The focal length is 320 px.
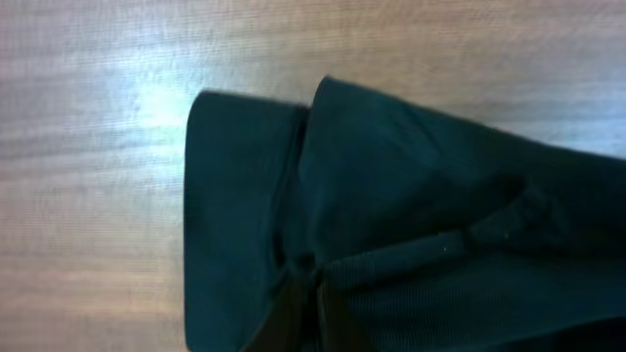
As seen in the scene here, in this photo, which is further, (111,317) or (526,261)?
(111,317)

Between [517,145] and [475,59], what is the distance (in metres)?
0.062

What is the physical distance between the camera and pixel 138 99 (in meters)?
0.222

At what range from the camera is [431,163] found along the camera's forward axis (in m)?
0.199

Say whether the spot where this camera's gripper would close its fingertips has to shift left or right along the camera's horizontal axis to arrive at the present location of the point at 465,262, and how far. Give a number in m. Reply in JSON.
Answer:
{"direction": "right", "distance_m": 0.097}

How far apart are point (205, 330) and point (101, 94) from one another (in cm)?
18.5

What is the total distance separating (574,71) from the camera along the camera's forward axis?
205 mm

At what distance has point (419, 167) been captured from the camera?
0.201 metres

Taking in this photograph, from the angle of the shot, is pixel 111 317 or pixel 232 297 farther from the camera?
pixel 111 317

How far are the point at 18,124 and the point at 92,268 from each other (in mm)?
118

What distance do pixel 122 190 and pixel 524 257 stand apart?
279mm

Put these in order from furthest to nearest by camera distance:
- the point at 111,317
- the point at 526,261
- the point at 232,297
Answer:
the point at 111,317 > the point at 232,297 > the point at 526,261

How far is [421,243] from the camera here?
208 mm

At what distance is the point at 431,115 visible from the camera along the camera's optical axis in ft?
0.674

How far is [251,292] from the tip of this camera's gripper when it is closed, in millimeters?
144

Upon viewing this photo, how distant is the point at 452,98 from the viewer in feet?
0.692

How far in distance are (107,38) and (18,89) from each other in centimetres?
7.7

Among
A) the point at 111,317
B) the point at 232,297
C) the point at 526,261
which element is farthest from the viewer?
the point at 111,317

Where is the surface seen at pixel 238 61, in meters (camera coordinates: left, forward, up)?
(0.051, 0.215, 0.078)

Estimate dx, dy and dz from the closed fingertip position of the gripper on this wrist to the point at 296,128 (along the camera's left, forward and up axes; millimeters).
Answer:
(10, 111, 65)

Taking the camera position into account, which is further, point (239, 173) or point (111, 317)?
point (111, 317)

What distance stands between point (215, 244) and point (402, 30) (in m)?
0.192

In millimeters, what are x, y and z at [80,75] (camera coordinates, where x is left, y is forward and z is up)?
(165, 222, 71)

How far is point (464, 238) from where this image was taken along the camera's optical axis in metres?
0.205

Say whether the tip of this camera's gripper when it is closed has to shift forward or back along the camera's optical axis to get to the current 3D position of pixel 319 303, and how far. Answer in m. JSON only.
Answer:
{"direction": "back", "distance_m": 0.023}

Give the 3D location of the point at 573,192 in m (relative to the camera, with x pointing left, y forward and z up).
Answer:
(-0.166, 0.200, -0.010)

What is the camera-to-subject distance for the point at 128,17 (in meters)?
0.214
